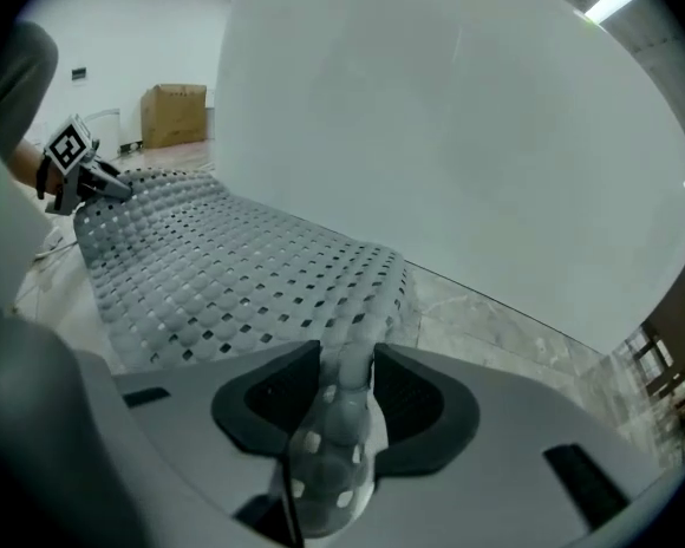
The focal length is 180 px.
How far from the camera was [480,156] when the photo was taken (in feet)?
0.618

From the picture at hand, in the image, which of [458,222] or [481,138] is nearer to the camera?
[481,138]

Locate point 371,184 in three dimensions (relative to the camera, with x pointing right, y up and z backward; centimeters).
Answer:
(5.0, 15.4, -28.3)

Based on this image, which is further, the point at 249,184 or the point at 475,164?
the point at 249,184

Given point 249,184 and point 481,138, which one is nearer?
point 481,138

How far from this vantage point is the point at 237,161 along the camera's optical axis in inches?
14.10

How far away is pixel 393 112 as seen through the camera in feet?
0.674

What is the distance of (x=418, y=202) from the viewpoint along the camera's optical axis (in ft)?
0.877

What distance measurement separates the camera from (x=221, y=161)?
0.378 metres

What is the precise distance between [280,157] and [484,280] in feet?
1.559

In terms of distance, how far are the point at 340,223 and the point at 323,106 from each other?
222mm

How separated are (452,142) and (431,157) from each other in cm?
4.0

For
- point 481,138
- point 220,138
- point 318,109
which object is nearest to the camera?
point 481,138

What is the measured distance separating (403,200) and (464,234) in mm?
121

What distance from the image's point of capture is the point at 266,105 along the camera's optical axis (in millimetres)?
263

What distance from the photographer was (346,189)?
0.304 metres

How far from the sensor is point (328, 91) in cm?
21.6

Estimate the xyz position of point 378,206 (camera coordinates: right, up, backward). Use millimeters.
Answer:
(64, 120, -297)

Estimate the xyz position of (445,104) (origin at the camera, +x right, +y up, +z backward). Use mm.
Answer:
(149, 242, -168)

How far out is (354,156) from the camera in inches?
10.52

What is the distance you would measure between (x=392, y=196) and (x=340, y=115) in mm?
169

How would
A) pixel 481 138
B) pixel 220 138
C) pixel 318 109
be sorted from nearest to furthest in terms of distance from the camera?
pixel 481 138
pixel 318 109
pixel 220 138

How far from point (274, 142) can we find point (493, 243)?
463 millimetres
